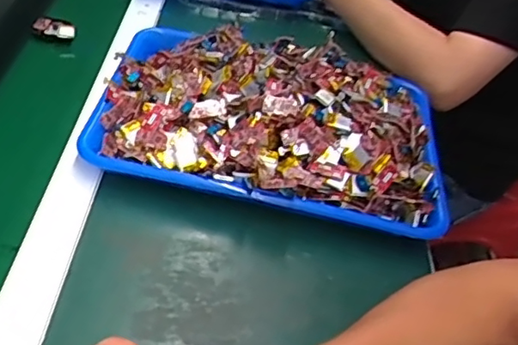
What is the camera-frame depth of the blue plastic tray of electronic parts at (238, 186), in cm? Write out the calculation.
Opposite edges: (81, 130), (448, 212)
Actual size across the view: about 37.5 cm
Apparent size = sqrt((448 - 81)^2 + (212 - 130)^2) = 376 px
Focal length: about 610 px
Depth = focal length * actual size / apparent size = 610 * 37.5 / 376 = 60.8 cm
